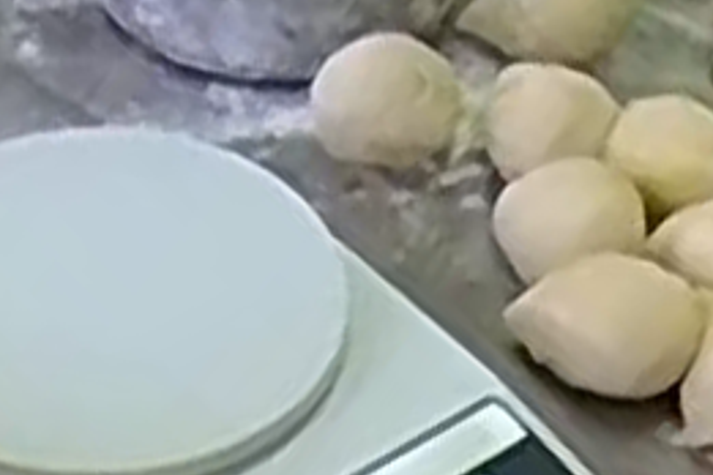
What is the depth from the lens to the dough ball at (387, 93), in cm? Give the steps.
Opposite edges: (309, 101), (466, 101)
Physical span parallel to the image plane ≈ 5.1 cm
Span in the image = 466 - 309 = 157 px
Focal length ≈ 1880 px
Depth = focal length · physical span / span in the image = 1880 · 5.1 / 157 = 61.1 cm
